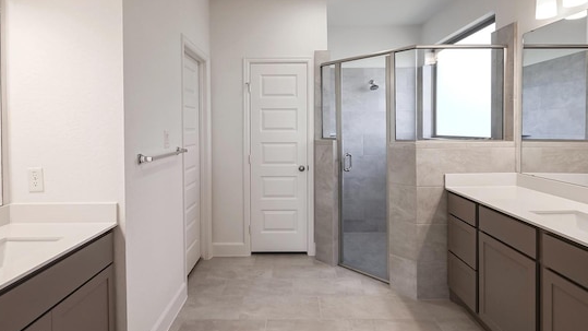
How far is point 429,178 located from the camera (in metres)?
3.23

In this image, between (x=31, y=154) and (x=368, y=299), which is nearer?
(x=31, y=154)

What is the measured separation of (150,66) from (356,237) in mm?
2480

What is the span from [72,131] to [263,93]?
2590 mm

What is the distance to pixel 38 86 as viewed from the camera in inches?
80.3

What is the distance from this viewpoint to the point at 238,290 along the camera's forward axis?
138 inches

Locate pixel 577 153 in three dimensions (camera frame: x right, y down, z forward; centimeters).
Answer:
(174, -7, 259)

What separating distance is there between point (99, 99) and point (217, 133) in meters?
2.41

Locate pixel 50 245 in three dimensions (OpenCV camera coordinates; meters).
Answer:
(-0.99, 0.32, 1.69)

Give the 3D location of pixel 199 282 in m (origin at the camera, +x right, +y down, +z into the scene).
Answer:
(-0.84, 1.03, 3.70)

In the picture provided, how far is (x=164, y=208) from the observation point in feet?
9.00

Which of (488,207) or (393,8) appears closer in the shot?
(488,207)

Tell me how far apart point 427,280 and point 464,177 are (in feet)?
2.79

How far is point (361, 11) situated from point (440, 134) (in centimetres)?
231

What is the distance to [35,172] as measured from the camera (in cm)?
205

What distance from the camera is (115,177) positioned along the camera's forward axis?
2.06m

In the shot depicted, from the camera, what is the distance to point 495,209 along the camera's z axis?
7.97ft

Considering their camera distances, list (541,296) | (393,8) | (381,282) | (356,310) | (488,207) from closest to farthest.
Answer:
(541,296)
(488,207)
(356,310)
(381,282)
(393,8)

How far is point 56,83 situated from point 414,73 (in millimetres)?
2562

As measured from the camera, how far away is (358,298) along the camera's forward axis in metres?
3.32

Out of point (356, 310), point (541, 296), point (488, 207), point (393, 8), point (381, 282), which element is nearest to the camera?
point (541, 296)

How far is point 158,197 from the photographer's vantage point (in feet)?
8.62

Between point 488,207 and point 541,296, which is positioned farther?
point 488,207
